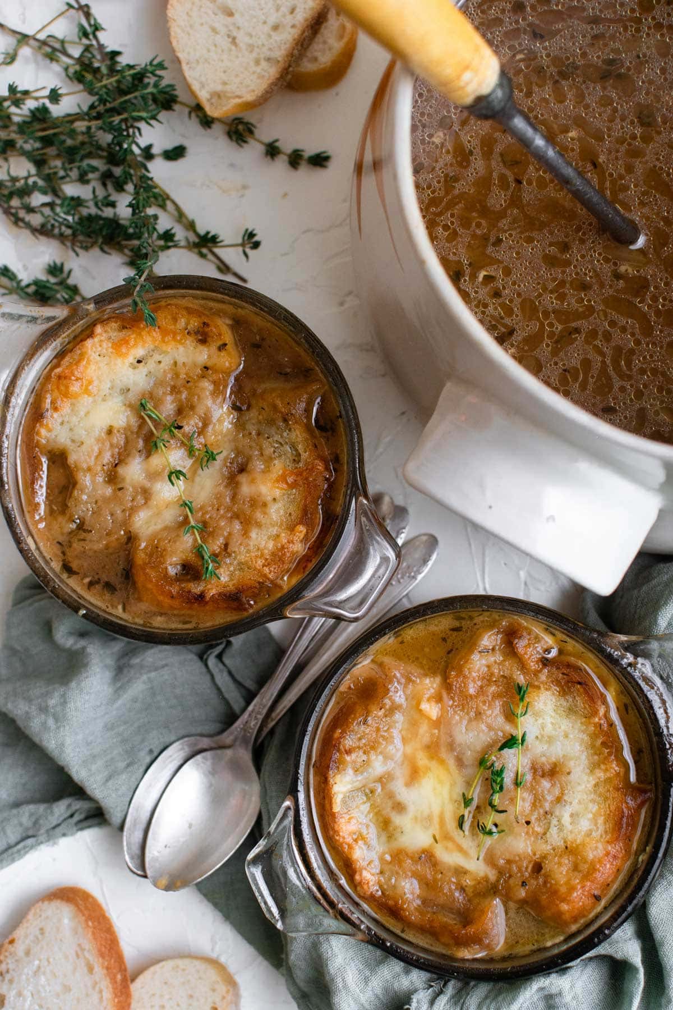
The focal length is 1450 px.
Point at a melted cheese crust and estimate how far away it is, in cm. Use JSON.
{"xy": [430, 772], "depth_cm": 52.5}
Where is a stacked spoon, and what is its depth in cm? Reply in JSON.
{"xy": [224, 767], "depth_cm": 57.1}
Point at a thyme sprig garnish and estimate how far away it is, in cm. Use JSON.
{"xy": [180, 477], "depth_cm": 49.6}
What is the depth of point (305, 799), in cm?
52.7
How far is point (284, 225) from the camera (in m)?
0.576
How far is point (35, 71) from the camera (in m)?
0.573
